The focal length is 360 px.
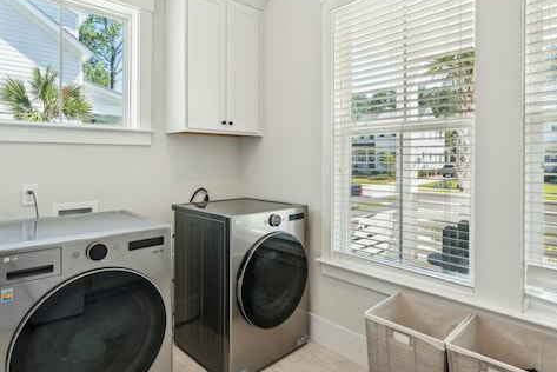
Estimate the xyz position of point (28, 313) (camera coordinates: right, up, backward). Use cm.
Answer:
(-87, -44, -130)

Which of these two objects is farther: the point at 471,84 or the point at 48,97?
the point at 48,97

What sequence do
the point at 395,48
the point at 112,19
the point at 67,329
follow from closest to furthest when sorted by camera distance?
the point at 67,329
the point at 395,48
the point at 112,19

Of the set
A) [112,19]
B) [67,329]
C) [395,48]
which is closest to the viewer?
[67,329]

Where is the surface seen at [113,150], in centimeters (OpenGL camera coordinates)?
(-104, 23, -228)

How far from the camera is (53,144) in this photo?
2.06 metres

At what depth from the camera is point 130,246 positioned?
4.93 ft

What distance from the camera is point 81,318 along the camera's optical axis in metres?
1.42

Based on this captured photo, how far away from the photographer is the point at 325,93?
223 centimetres

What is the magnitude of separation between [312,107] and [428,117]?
0.76 m

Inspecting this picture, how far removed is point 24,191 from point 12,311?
939mm

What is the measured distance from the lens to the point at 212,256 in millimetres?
2009

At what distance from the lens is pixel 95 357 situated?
1.48m

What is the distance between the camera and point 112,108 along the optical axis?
235 cm

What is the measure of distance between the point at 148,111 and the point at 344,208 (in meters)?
1.44

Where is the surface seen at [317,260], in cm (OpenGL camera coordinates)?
(25, -47, -233)

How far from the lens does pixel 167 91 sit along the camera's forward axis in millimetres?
2441

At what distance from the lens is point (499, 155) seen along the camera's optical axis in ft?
5.09

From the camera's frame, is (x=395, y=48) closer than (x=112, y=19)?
Yes

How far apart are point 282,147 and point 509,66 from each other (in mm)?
1452

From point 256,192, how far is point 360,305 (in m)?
1.11

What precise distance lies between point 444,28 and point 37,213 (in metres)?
2.35

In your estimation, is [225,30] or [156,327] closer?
[156,327]
